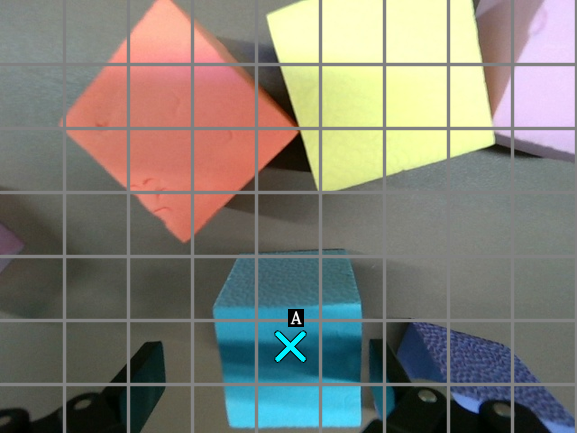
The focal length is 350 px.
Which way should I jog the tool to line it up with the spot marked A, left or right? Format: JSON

{"value": "right"}

